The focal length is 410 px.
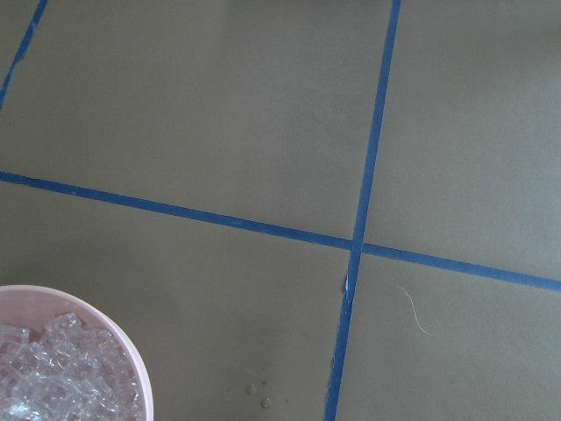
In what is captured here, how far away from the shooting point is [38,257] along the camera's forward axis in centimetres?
39.4

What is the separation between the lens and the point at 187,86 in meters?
0.441

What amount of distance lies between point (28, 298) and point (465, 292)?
378mm

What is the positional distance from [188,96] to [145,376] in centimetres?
28.1

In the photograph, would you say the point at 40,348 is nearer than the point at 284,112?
Yes

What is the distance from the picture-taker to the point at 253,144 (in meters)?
0.424

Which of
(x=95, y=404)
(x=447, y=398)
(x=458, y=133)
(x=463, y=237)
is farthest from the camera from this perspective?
(x=458, y=133)

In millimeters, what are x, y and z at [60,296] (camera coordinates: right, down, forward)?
(-160, 63, 294)

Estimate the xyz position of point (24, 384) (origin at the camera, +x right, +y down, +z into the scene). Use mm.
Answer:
(-202, 138, 317)

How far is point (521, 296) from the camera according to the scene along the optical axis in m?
0.386

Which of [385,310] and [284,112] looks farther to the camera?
[284,112]

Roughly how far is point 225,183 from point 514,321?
0.308m

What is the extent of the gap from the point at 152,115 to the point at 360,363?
32.6cm

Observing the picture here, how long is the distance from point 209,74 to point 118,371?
307mm

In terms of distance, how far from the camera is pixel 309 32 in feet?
1.504

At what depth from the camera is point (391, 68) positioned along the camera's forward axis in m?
0.447

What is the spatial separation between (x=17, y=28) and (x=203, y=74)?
0.224m

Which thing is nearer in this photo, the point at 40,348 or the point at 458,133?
the point at 40,348

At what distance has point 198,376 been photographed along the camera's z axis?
0.367 m

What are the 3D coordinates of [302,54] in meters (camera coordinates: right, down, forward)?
(0.024, -0.172, 0.451)

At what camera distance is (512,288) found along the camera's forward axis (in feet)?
1.271

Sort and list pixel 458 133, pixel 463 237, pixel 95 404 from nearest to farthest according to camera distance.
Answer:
pixel 95 404
pixel 463 237
pixel 458 133

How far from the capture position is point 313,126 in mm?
429
